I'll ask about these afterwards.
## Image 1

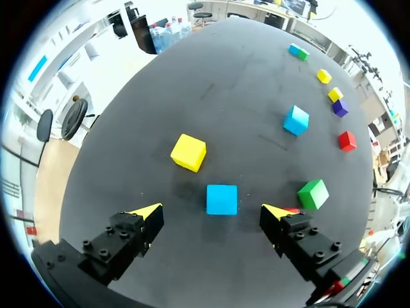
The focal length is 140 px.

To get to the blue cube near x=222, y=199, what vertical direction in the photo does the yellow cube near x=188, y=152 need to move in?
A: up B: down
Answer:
B
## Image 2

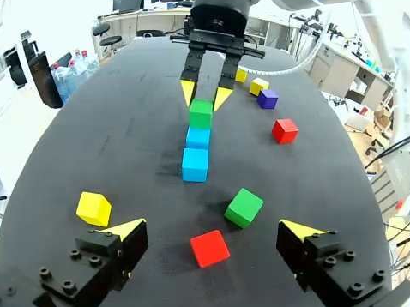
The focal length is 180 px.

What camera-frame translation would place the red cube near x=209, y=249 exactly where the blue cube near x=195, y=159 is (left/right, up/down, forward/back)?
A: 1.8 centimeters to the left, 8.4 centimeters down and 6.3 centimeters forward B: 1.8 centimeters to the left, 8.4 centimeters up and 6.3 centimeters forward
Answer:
B
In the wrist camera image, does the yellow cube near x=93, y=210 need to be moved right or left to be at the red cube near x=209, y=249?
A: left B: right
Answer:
B
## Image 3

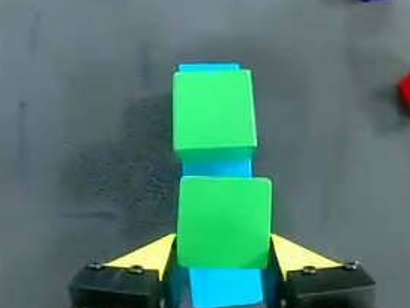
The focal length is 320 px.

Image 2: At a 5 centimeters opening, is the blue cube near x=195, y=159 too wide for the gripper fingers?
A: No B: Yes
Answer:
A
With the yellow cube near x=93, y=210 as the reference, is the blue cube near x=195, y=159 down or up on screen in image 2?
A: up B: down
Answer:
A
